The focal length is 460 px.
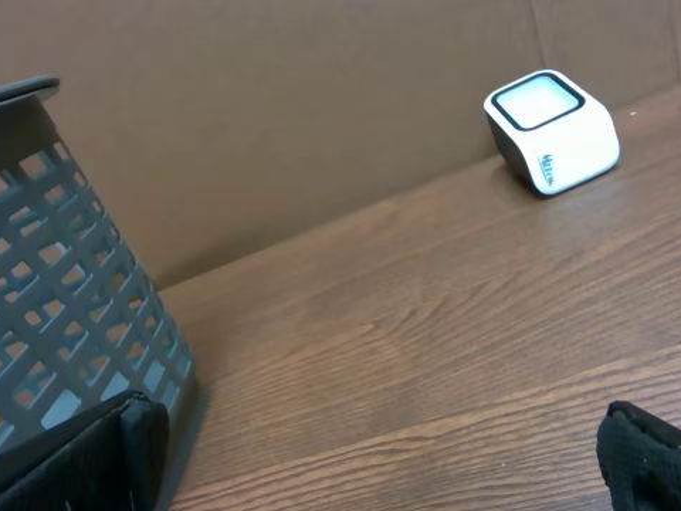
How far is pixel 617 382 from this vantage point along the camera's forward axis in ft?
0.824

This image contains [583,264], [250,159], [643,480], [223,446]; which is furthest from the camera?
[250,159]

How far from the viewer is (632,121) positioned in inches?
19.36

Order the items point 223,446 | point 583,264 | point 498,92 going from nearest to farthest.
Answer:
point 583,264 → point 223,446 → point 498,92

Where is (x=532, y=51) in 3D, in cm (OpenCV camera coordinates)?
(22.4, -23.8, 51.8)

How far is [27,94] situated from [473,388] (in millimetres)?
336

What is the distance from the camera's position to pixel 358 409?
33.1cm

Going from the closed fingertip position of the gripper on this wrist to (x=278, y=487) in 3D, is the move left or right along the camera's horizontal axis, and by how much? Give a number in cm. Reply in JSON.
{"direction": "left", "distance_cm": 4.7}

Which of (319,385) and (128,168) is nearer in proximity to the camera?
(319,385)

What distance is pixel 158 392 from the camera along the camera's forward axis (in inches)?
13.86

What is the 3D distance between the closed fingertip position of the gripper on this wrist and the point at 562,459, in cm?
19.1

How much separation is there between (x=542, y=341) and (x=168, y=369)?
0.282 metres

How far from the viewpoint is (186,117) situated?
619 millimetres

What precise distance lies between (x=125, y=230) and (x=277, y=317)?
1.192 feet

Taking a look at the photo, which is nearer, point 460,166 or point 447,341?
point 447,341

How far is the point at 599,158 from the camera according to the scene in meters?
0.420

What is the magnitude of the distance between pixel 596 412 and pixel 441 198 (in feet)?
1.135

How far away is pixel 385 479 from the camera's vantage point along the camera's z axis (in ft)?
0.899

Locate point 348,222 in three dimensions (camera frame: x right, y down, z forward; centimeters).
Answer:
(1.2, -4.4, 61.8)

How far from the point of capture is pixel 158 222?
71.2 centimetres

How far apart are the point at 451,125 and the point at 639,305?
35.4cm

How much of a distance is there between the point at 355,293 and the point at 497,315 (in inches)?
6.28

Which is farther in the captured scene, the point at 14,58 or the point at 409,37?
the point at 14,58

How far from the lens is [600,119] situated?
408 mm

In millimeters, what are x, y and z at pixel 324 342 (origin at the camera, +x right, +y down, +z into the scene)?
(-14, 79, 418)

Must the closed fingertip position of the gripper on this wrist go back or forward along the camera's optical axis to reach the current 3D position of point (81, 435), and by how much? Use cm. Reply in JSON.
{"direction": "back", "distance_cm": 1.7}

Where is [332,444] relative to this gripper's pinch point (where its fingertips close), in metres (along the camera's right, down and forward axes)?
(-0.012, 0.095, 0.220)
